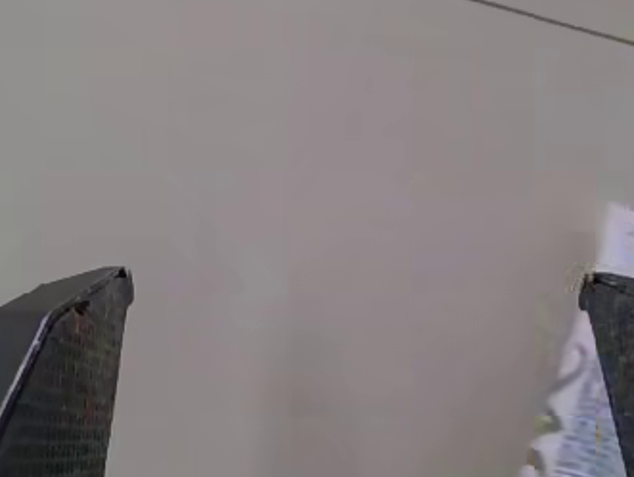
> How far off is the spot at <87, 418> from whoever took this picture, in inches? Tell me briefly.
Looking through the camera, the spot at <87, 418> is about 3.3 in away.
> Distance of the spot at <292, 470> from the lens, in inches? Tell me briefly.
The spot at <292, 470> is at a depth of 6.1 in.
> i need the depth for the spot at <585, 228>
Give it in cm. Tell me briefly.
The distance from the camera to the spot at <585, 228> is 21.1 cm.
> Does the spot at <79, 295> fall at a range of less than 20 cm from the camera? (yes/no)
Yes.
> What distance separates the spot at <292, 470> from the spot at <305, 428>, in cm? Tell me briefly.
The distance from the spot at <292, 470> to the spot at <305, 428> is 1.0 cm.
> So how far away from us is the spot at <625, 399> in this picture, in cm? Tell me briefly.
The estimated depth of the spot at <625, 399> from the camera is 9.5 cm.
